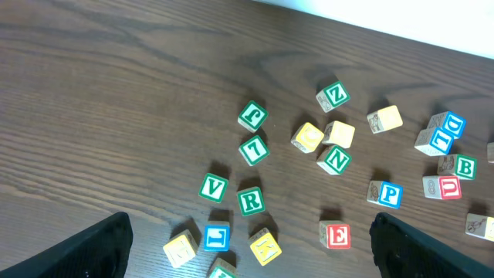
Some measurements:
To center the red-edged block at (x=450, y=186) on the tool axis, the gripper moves 27.7 centimeters to the right and 13.6 centimeters down.
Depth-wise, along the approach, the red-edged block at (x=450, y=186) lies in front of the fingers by 20.7 centimeters.
